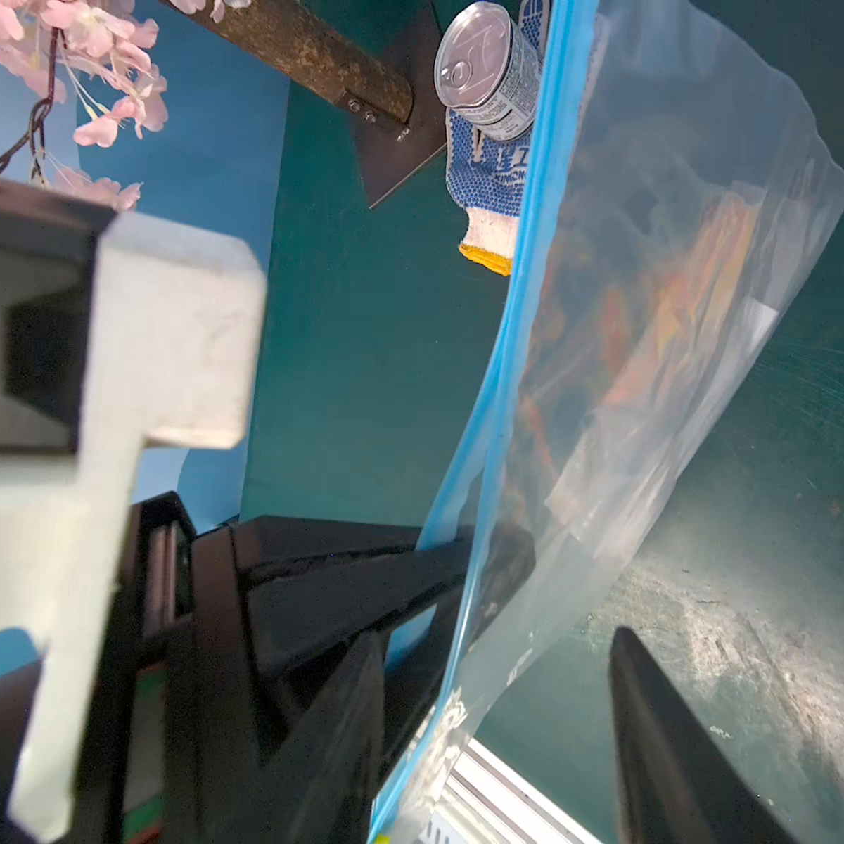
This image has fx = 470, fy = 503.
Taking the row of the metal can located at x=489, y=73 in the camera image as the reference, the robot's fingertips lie below it.
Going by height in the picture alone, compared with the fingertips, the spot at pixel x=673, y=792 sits lower.
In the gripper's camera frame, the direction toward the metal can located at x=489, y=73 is up.
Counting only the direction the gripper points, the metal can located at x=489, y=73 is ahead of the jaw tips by 14.2 in.
